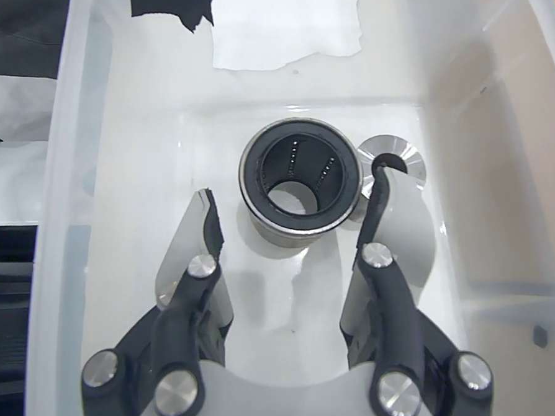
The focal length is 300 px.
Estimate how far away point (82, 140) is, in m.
0.096
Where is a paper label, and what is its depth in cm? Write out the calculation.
Location: (287, 27)
Endpoints: (214, 25), (359, 25)
Size in pixels = 359 - 214 = 145 px
Actual size ≈ 7.0 cm
Distance from the camera = focal length × actual size / size in pixels = 300 × 7.0 / 145 = 14.5 cm
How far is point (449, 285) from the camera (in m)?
0.182
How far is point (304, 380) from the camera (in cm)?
16.5
